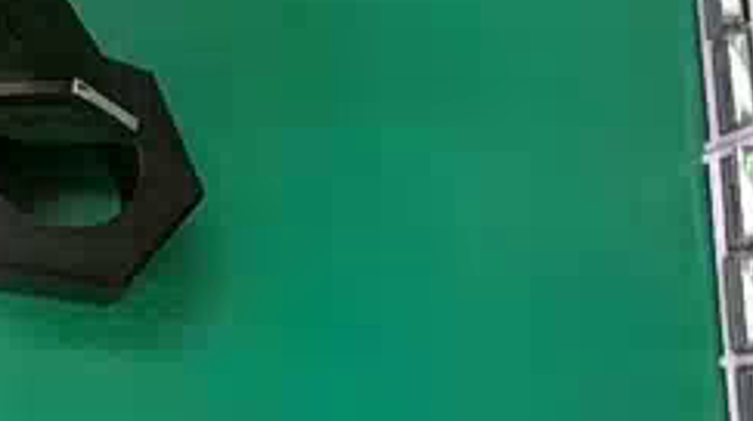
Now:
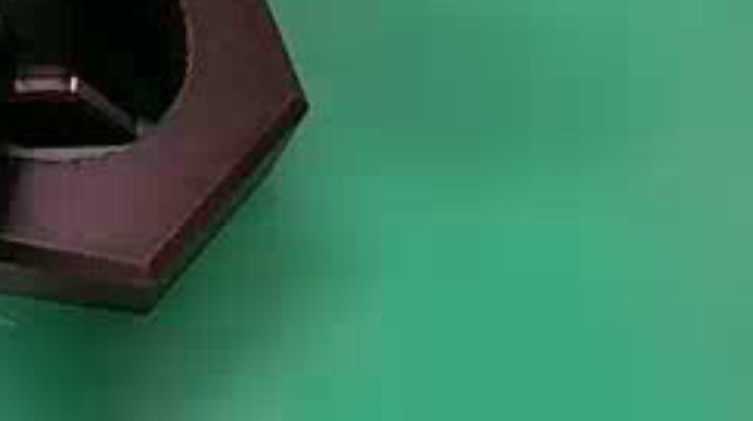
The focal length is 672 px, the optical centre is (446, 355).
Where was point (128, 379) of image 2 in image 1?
[56, 344]
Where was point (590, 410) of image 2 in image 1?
[376, 356]
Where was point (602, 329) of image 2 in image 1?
[383, 302]
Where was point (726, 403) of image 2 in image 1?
[477, 349]
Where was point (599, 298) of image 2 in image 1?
[380, 281]
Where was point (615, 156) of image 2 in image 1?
[388, 185]
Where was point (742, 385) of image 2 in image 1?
[488, 336]
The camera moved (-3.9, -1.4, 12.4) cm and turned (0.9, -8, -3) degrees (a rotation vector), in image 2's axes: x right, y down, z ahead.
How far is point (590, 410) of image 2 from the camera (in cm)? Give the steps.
Match in image 1: (376, 356)
Lens distortion: small
With the camera's turn undone = (376, 356) rotated by (-0.9, 8, 3) degrees = (470, 365)
Disparity in x = 470 - 590 = -120 px
Pixels from centre = 470 - 446 = 24 px
Depth = (focal length * move right - pixels from centre * move ahead) / disparity = (672 * (-3.9) - 24 * 12.4) / (-120) = (-2620.8 - 297.6) / (-120) = -2918.4 / (-120) = 24.3 cm
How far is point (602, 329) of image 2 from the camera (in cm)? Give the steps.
Match in image 1: (383, 302)
Lens distortion: small
With the camera's turn undone = (383, 302) rotated by (-0.9, 8, 3) degrees = (480, 312)
Disparity in x = 480 - 602 = -122 px
Pixels from centre = 480 - 446 = 34 px
Depth = (focal length * move right - pixels from centre * move ahead) / disparity = (672 * (-3.9) - 34 * 12.4) / (-122) = (-2620.8 - 421.6) / (-122) = -3042.4 / (-122) = 24.9 cm
